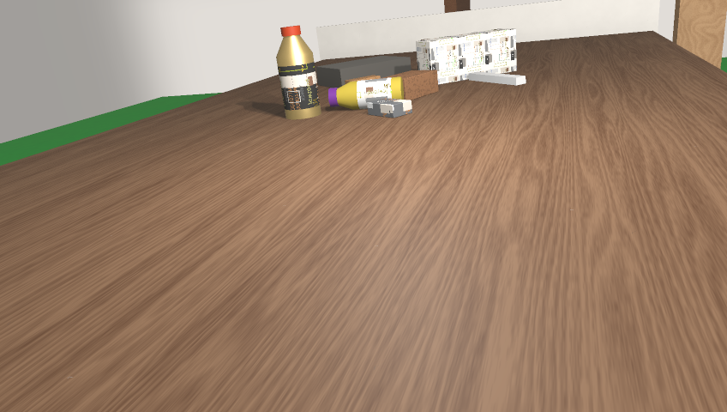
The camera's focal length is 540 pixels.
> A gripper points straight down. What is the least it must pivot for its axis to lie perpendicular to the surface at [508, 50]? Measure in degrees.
90°
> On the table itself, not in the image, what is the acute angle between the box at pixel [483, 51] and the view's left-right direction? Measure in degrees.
20°
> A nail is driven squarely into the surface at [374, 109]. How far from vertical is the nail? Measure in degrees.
90°
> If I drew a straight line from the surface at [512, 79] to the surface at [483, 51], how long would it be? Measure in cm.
14 centimetres
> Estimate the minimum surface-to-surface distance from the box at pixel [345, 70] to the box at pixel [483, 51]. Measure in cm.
10 centimetres
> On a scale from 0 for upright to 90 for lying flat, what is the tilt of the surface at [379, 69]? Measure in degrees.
0°
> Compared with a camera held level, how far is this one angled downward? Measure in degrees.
20°
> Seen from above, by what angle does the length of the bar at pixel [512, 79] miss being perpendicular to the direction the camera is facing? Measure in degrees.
64°
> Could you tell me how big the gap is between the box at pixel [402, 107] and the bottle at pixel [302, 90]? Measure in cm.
9 centimetres
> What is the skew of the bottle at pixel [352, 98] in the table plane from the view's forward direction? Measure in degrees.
79°
